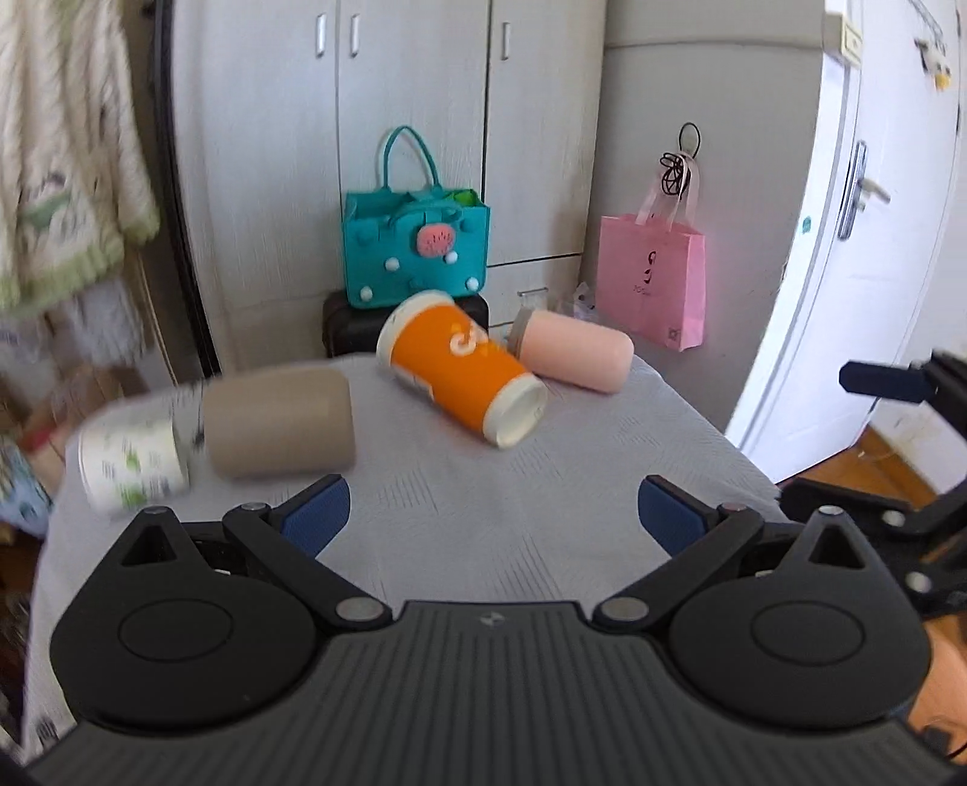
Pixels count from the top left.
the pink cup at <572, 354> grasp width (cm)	6
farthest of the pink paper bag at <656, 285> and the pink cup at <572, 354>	pink paper bag
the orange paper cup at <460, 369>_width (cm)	7
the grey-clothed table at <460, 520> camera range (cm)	29
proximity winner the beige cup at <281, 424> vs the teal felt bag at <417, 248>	beige cup
